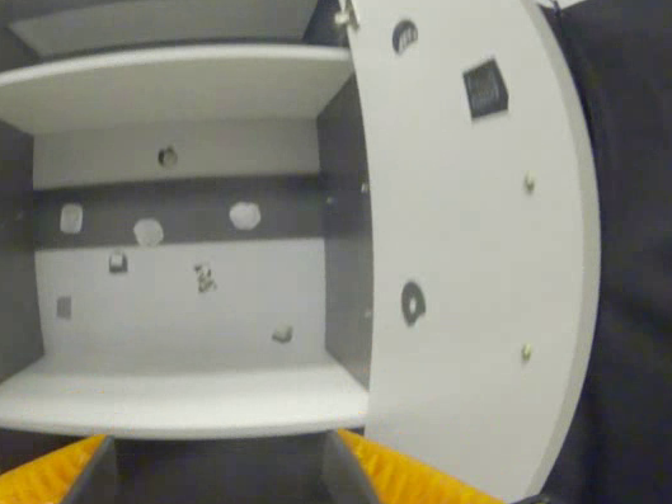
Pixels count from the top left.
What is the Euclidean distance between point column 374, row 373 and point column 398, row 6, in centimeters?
About 40.2 cm, straight-line.
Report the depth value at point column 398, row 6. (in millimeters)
I'd say 293 mm.
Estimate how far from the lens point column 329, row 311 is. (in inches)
It's about 26.5 in away.
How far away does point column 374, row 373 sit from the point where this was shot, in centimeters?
Close to 41.7 cm.
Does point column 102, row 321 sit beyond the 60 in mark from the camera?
no
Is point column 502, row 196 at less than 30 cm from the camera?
yes
